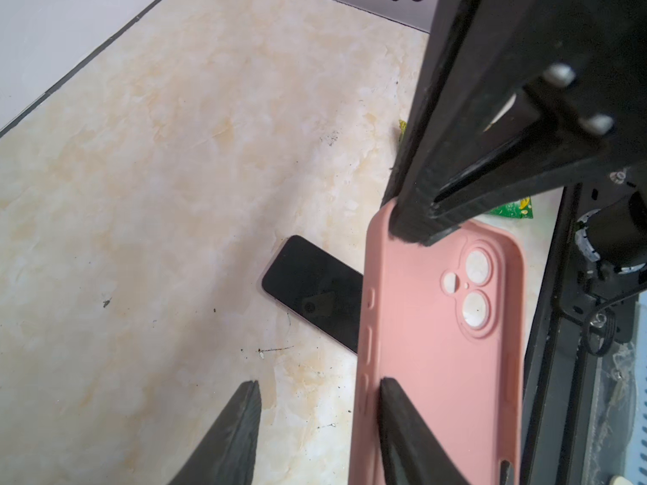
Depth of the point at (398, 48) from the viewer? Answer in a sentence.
The camera's distance to the point at (398, 48) comes out to 455 millimetres.
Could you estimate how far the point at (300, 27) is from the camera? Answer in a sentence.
Looking through the camera, the point at (300, 27) is about 472 millimetres away.
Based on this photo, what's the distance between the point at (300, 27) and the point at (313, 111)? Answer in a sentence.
Taking depth into account, the point at (300, 27) and the point at (313, 111) are 177 millimetres apart.
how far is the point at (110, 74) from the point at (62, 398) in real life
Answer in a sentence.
In the real scene, the point at (62, 398) and the point at (110, 74) are separated by 423 millimetres, point to point.
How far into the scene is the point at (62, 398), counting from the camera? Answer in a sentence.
The camera's distance to the point at (62, 398) comes out to 273 millimetres.
